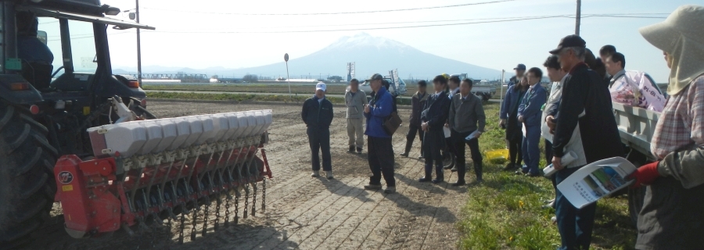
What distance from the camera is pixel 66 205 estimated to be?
4289 millimetres

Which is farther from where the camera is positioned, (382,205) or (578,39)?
(382,205)

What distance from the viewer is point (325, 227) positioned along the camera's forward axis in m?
5.66

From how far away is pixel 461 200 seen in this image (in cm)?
707

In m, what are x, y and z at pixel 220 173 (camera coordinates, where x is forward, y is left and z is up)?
(5.51, 1.31, -0.48)

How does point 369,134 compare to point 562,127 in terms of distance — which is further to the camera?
point 369,134

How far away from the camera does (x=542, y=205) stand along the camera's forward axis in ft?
20.5

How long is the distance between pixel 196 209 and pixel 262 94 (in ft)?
86.0

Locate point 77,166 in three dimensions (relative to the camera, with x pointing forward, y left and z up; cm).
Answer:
(421, 209, -31)

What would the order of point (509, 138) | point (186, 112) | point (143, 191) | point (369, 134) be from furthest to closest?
1. point (186, 112)
2. point (509, 138)
3. point (369, 134)
4. point (143, 191)

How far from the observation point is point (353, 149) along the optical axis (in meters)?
11.4

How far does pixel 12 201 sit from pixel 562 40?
14.6 ft

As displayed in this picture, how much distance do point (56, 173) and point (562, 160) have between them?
12.5 feet

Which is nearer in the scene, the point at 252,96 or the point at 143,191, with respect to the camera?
the point at 143,191

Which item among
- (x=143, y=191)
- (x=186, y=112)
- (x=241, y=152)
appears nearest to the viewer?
(x=143, y=191)

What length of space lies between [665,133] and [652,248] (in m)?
0.58

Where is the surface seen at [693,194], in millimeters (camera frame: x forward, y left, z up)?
(2684, -1650, -338)

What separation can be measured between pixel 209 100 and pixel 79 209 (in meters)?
24.1

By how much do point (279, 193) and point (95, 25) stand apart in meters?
2.97

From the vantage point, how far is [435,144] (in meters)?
8.14

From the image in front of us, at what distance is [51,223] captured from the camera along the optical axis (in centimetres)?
486

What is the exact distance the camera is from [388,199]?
7082mm

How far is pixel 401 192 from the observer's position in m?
7.53
